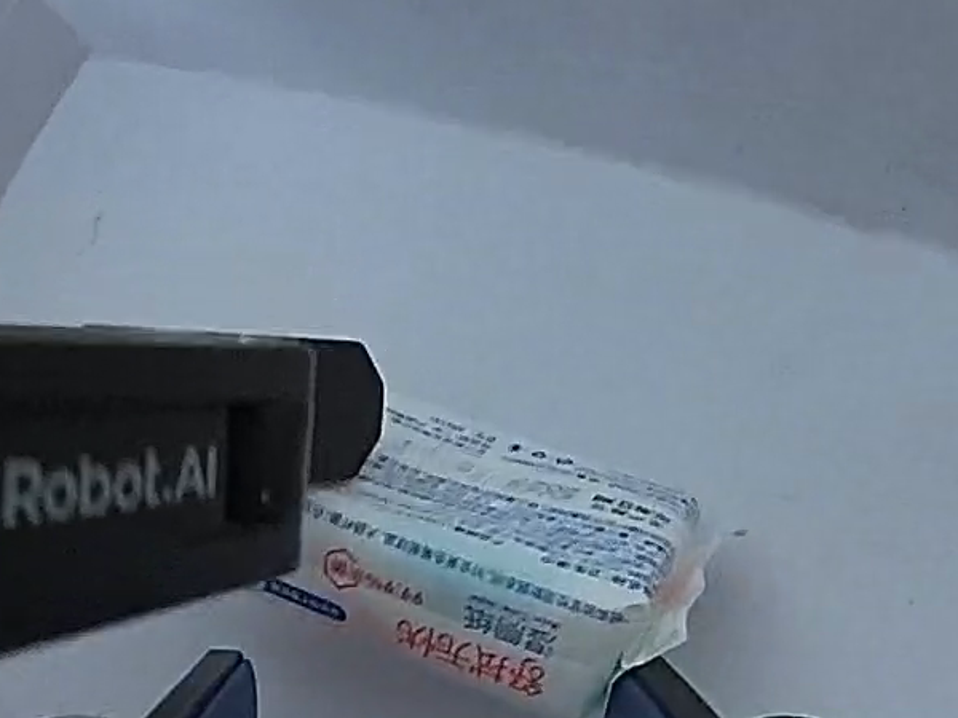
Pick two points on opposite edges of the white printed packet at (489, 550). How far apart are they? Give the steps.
Physical size: about 3.9 cm
Opposite edges: (335, 486), (684, 632)
Size in pixels = sqrt((684 - 335)^2 + (632 - 486)^2) = 378 px
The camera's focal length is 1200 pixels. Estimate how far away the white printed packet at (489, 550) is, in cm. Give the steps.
Distance = focal length * physical size / size in pixels = 1200 * 3.9 / 378 = 12.4 cm
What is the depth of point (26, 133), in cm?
24.8
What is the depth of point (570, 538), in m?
0.119
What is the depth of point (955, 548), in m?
0.180
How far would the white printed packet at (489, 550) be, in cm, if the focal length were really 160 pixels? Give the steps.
Distance = focal length * physical size / size in pixels = 160 * 3.9 / 378 = 1.7 cm
